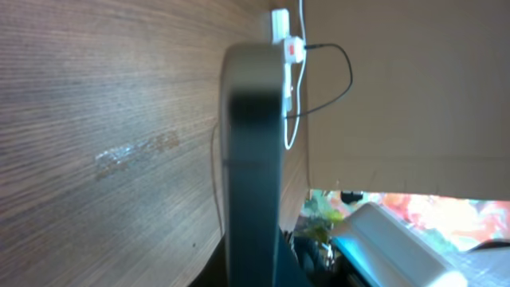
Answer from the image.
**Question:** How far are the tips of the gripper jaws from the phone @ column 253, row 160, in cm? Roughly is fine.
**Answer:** 5 centimetres

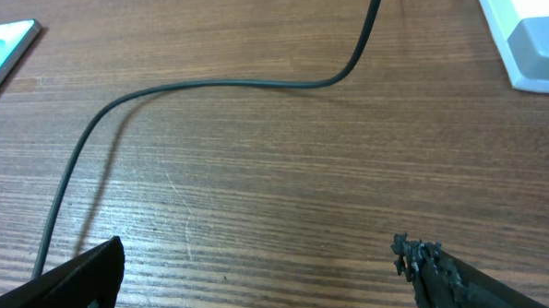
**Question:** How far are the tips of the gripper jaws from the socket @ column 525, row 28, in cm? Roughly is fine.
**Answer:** 18 centimetres

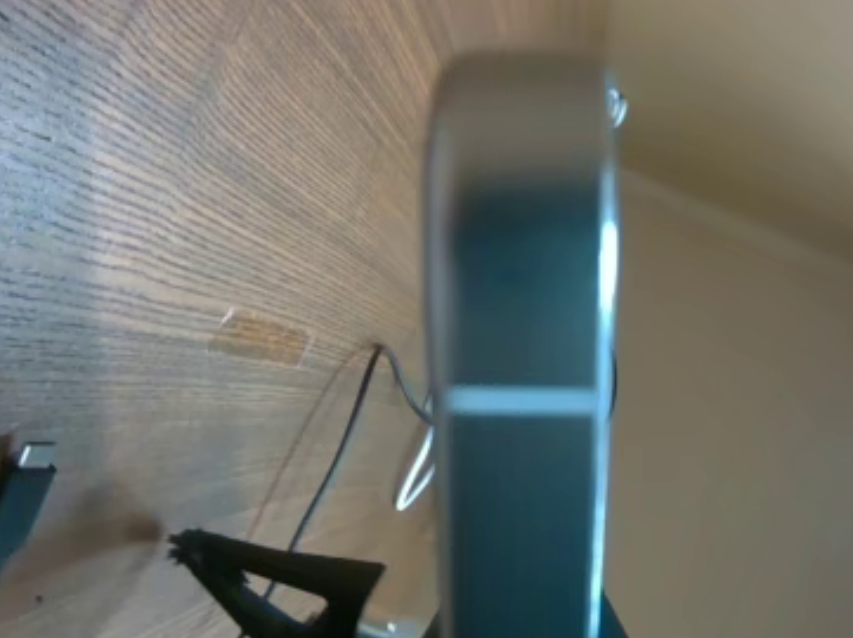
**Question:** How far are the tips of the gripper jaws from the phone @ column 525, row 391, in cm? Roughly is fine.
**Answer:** 5 centimetres

